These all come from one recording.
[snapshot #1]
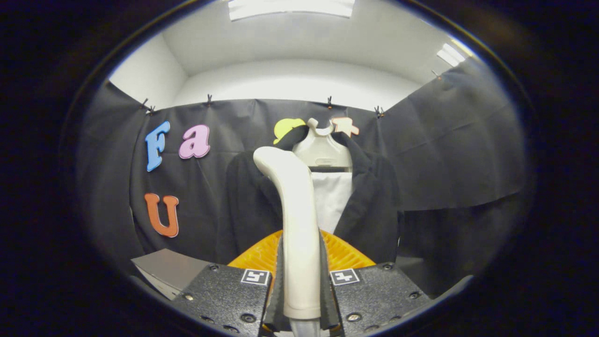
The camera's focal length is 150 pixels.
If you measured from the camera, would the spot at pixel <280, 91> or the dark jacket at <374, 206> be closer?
The dark jacket at <374, 206> is nearer.

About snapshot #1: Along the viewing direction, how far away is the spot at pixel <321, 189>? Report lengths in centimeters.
Maybe 27.7 cm.

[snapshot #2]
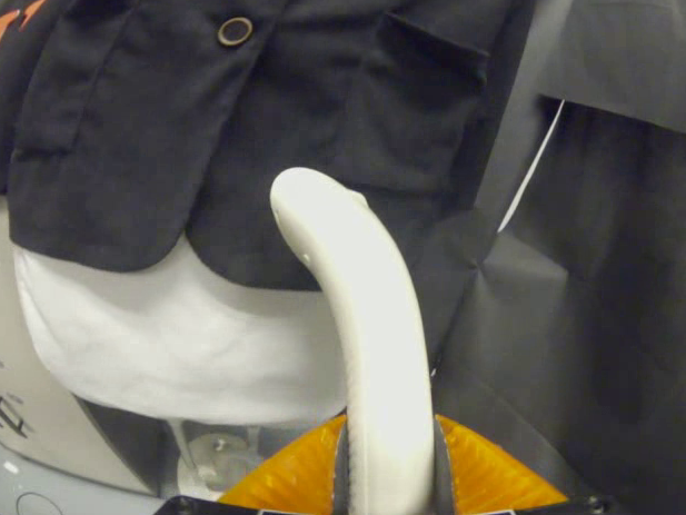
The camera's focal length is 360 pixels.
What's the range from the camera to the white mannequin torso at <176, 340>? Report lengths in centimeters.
27.9 cm from the camera.

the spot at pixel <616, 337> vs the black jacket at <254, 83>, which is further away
Farther: the spot at pixel <616, 337>

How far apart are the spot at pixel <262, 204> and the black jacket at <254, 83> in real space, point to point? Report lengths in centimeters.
Estimated: 10.0 cm.

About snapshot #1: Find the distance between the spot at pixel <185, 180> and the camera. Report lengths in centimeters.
The camera is 61.0 cm from the spot at pixel <185, 180>.

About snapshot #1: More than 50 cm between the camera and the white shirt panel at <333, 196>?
no

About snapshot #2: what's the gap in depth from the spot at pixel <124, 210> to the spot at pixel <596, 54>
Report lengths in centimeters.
I'd say 27.8 cm.

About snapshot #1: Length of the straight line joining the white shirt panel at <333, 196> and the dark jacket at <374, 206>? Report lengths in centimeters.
Roughly 9.1 cm.

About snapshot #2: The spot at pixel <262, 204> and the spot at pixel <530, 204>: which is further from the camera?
Probably the spot at pixel <530, 204>.

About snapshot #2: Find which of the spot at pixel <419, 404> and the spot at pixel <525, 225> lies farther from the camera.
Farther: the spot at pixel <525, 225>

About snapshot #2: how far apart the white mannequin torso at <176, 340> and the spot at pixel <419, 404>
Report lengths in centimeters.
roughly 24.2 cm

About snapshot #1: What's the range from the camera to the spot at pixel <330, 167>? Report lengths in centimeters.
The camera is 30.7 cm from the spot at pixel <330, 167>.

